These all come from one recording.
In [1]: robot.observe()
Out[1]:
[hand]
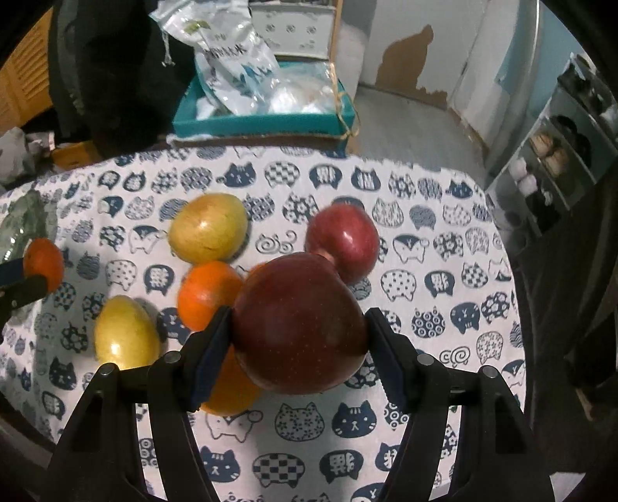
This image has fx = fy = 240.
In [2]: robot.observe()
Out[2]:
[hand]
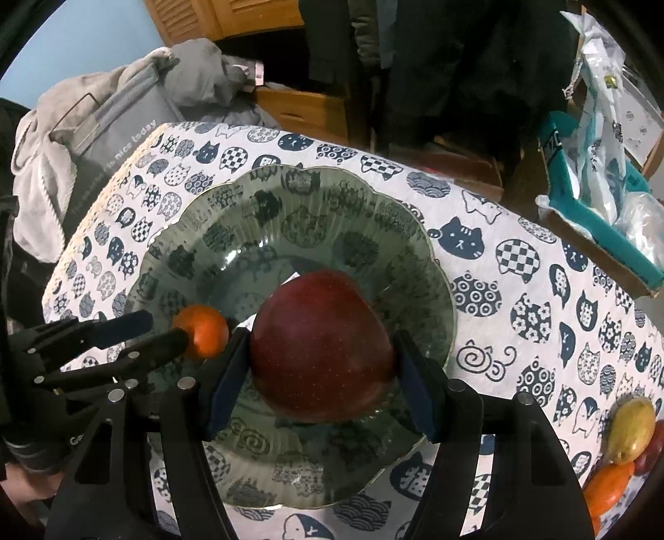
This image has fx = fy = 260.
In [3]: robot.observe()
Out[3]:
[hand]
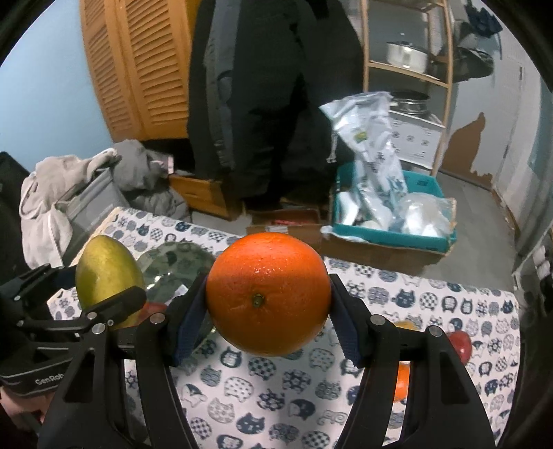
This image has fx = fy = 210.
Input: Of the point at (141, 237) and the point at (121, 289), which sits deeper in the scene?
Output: point at (141, 237)
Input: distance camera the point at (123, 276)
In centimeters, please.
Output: 12.7
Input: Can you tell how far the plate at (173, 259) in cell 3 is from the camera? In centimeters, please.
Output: 43.4
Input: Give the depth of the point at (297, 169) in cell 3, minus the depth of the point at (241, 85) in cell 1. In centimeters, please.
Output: 23.9
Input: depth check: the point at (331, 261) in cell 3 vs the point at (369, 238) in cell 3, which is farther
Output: point at (369, 238) in cell 3
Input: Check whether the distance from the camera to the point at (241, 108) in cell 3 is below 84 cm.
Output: yes
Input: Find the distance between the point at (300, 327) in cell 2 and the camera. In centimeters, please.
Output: 9.4
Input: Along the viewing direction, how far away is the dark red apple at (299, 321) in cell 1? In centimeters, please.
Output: 8.8
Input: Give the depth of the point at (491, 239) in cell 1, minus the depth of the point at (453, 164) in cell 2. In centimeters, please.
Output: -27.6
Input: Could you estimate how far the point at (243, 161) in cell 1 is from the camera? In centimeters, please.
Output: 27.7
